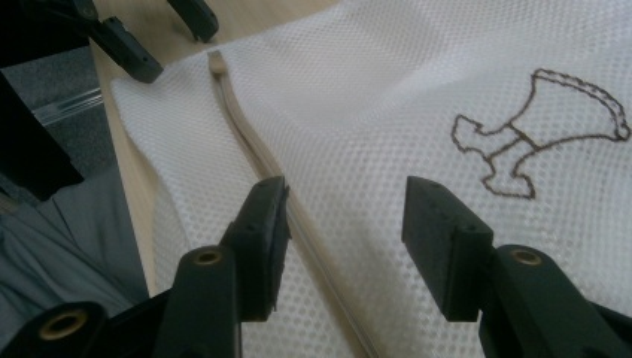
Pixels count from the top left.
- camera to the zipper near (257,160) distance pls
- around 0.186 m
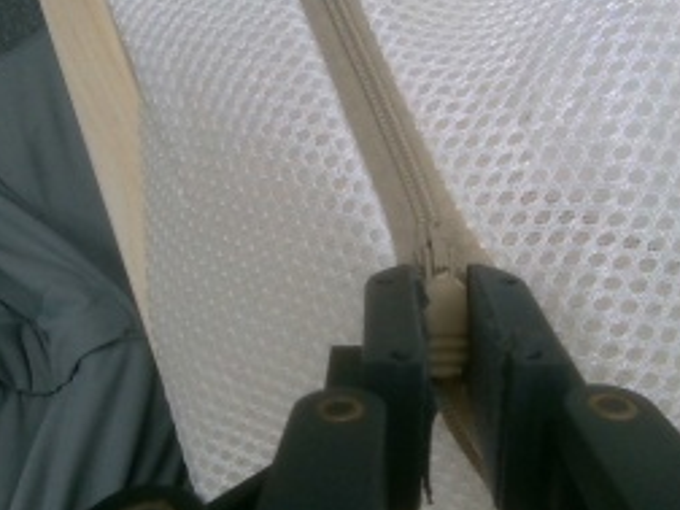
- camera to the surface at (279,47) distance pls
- around 0.125 m
